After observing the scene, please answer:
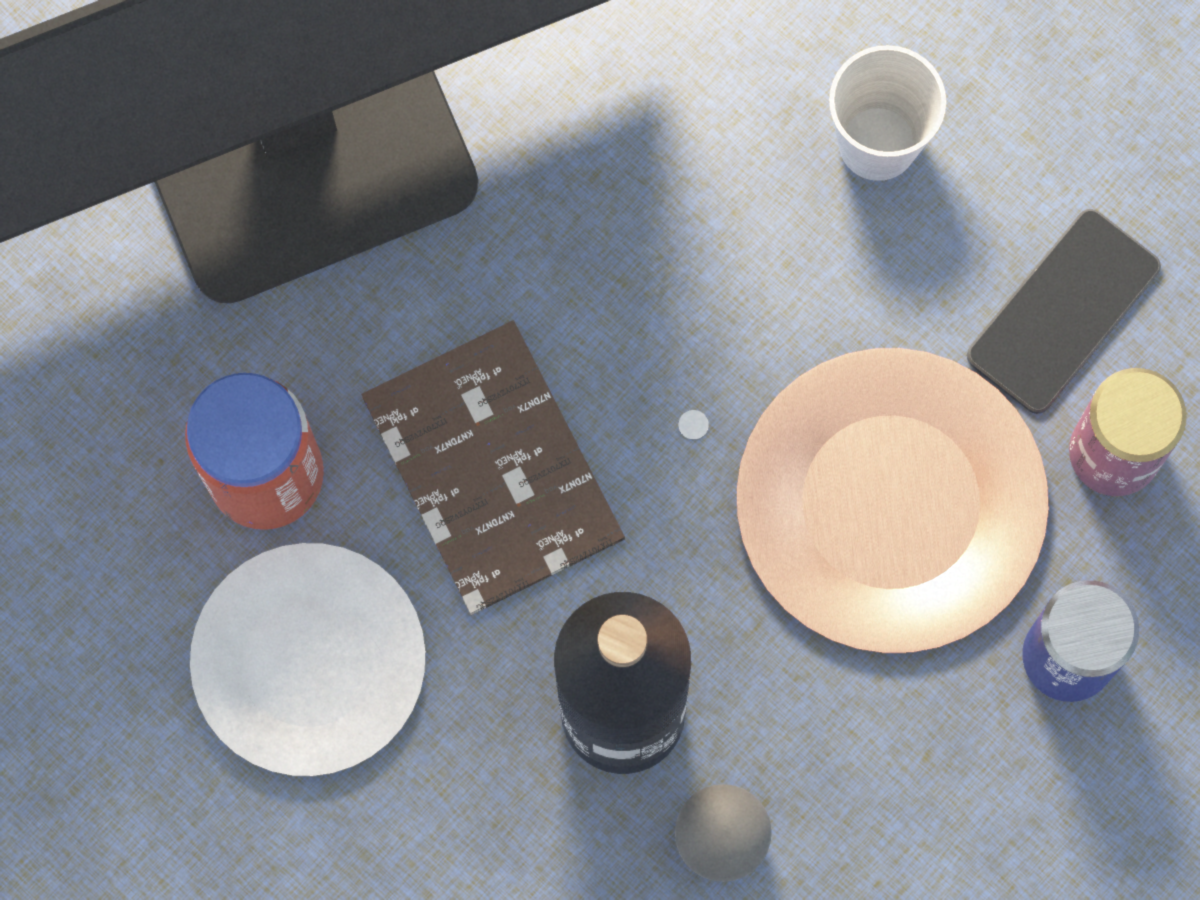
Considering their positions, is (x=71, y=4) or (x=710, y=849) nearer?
(x=710, y=849)

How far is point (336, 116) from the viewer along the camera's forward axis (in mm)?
2500

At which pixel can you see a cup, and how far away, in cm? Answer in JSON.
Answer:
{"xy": [885, 110], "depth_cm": 250.4}

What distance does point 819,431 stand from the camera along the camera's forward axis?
244.9 centimetres

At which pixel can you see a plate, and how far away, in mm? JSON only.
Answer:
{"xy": [307, 659], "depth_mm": 2418}

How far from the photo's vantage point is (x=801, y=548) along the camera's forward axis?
2.429 m

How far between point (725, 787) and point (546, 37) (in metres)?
0.577

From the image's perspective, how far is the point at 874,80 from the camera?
2.461m

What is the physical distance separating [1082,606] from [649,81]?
0.519 metres

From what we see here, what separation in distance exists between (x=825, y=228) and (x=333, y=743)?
20.31 inches

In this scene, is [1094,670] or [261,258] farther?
[261,258]

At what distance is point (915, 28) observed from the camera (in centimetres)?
252.2

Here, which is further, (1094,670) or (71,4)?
(71,4)

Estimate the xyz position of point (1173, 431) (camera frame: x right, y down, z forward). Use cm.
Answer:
(39.1, -1.3, 232.9)

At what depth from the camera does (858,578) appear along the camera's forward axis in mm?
2428

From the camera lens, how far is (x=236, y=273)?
2.475 metres

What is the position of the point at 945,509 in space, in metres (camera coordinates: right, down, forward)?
(0.246, 0.042, 2.439)

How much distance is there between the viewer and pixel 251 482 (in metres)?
2.301

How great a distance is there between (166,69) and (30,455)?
1.204 feet
